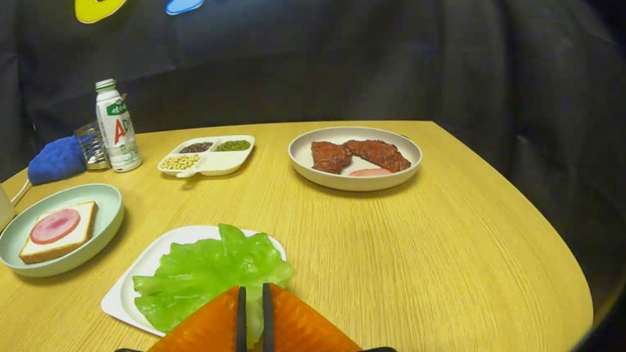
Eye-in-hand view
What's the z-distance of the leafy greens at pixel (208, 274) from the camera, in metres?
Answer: 0.150 m.
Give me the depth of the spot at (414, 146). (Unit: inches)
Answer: About 15.9 in.
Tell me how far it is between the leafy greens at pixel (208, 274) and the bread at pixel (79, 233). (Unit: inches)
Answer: My estimate is 8.1 in.
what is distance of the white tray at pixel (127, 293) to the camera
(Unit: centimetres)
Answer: The camera is 16.7 cm from the white tray at pixel (127, 293).
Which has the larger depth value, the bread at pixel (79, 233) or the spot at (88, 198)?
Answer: the spot at (88, 198)
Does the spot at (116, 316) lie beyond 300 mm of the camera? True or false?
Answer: False
